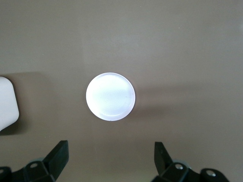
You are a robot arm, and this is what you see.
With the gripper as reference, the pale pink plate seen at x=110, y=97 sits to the left.
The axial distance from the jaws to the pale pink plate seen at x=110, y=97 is 0.399 meters.
